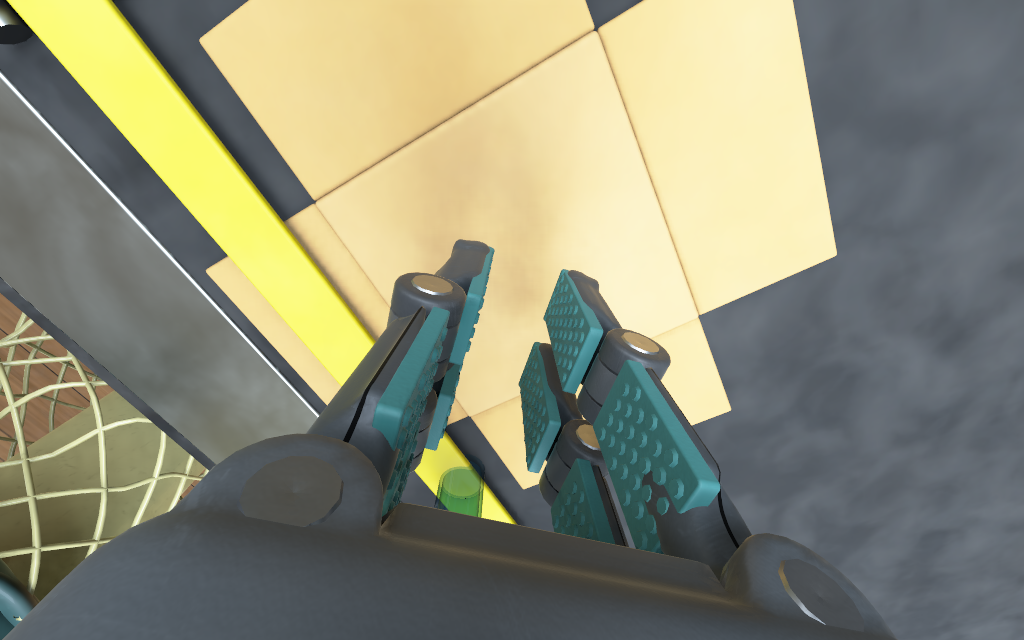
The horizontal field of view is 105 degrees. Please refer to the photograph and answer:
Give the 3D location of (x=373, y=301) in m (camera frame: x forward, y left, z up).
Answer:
(0.187, 0.066, 0.009)

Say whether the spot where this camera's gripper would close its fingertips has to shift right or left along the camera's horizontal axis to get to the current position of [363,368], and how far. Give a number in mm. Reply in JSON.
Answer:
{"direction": "left", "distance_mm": 22}

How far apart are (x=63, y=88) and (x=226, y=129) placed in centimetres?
6.0

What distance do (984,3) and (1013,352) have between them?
171mm

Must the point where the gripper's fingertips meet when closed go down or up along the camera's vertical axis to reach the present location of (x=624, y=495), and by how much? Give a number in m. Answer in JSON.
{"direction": "down", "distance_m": 0.024}

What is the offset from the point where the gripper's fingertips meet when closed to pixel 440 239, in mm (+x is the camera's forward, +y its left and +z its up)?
(43, 30, 43)

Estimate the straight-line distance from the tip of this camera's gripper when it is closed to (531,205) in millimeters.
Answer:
68

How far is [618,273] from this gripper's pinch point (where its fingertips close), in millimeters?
77

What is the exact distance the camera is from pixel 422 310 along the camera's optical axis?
0.255 feet

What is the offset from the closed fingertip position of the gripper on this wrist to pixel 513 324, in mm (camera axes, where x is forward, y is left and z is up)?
(61, -2, 6)

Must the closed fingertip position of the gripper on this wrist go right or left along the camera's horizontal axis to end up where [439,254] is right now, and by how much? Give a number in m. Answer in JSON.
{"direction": "left", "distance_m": 0.031}

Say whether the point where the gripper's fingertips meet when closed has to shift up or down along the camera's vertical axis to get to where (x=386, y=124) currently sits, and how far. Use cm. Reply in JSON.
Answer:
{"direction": "up", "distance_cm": 8.5}

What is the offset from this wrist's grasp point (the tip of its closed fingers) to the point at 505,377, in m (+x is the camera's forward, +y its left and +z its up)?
(0.075, 0.002, -0.022)

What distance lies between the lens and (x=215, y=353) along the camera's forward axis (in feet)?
0.664

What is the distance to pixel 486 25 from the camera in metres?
0.141

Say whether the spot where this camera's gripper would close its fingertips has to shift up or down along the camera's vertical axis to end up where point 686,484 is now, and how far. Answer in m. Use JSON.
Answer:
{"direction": "down", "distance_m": 0.017}

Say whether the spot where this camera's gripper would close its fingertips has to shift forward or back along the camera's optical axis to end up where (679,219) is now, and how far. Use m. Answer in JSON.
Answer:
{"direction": "forward", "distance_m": 0.042}

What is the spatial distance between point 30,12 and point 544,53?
176 millimetres

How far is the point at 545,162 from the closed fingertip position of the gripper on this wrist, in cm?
7.9

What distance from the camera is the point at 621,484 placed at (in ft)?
0.248
